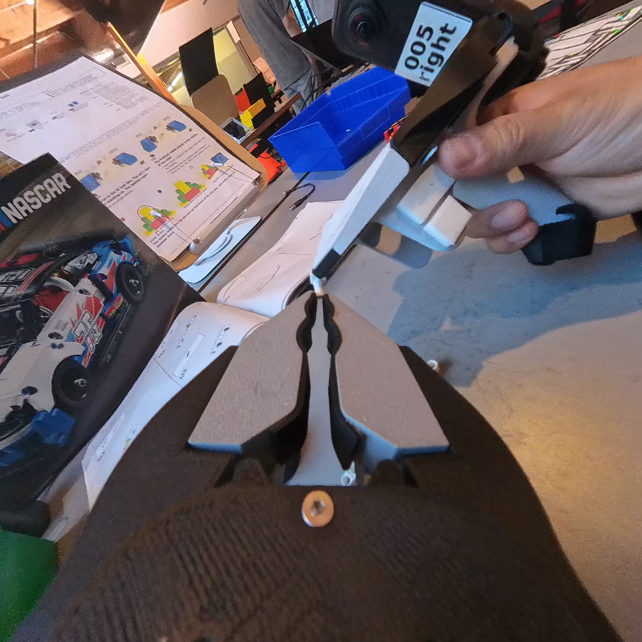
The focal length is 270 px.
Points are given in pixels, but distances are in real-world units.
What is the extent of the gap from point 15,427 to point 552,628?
0.497 m

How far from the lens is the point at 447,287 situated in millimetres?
240

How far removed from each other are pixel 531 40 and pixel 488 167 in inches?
3.55

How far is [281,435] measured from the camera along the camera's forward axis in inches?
2.68

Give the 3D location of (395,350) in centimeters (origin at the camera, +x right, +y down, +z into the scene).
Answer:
(2.6, 1.0, 9.4)

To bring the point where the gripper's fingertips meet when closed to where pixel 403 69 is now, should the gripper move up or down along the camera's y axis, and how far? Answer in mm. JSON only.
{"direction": "up", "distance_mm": 150}

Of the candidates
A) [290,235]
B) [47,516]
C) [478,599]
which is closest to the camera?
[478,599]

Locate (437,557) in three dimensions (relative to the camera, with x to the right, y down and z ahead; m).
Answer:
(0.019, 0.039, 0.044)

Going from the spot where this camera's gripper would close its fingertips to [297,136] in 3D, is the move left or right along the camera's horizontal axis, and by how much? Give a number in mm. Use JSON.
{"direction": "left", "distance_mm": 52}

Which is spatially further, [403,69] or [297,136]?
[297,136]

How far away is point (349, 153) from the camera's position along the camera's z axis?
548 millimetres

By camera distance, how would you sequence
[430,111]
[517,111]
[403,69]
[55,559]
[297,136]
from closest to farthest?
[430,111], [517,111], [403,69], [55,559], [297,136]

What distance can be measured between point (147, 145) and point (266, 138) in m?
1.917

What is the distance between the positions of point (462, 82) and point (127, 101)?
0.691 m

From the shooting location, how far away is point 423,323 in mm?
228

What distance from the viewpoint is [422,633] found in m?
0.037

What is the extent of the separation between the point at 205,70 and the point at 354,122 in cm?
156.9

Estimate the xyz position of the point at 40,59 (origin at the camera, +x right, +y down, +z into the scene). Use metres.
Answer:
(-4.941, -4.623, 4.753)

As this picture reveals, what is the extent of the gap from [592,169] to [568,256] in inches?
1.81

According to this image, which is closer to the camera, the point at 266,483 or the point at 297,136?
the point at 266,483

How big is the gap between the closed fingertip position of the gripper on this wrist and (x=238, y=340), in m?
0.162

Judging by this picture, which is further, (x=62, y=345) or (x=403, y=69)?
(x=62, y=345)

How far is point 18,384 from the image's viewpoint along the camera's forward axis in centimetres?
32.0

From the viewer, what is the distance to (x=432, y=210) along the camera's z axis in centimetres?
13.2

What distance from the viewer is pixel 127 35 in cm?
476.1

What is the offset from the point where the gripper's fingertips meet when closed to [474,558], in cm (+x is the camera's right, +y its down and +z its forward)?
(2.5, 5.4, -10.8)

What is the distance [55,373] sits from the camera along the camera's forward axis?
1.116ft
